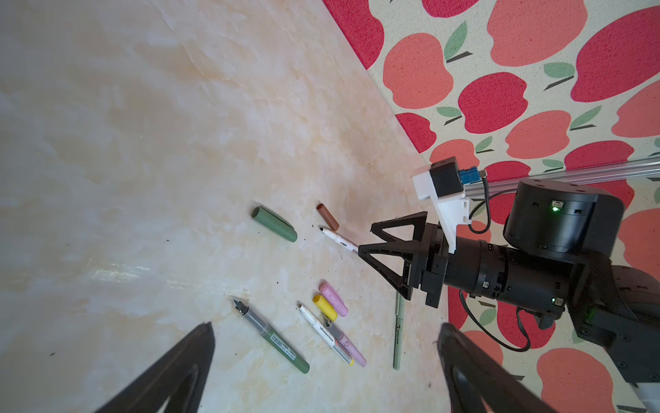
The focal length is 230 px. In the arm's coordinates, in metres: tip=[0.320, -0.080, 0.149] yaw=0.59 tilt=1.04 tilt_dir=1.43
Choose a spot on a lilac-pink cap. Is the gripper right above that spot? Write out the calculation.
Lilac-pink cap: pixel (328, 293)
Where the gripper would land: (189, 299)
Error right in the image ≈ 0.161 m
Error up in the image ≈ -0.011 m (measured parallel to the ground, though from here the point appears above the landing spot)
Image right, in the arm's axes = (cos(yaw), sin(yaw)) = (cos(0.59), sin(0.59)) = (0.831, 0.556)
Image up, in the arm's axes = (-sin(yaw), cos(yaw)) = (-0.556, 0.831)
Move = error right × image right + error up × image up = 0.161 × (0.831, 0.556) + (-0.011) × (-0.556, 0.831) = (0.140, 0.080) m
Goal = tip + move = (0.320, -0.080) + (0.140, 0.080) = (0.460, 0.000) m
Distance to move = √(0.140² + 0.080²) = 0.161 m
Lined up (within 0.02 m)? 0.161 ≥ 0.02, so no
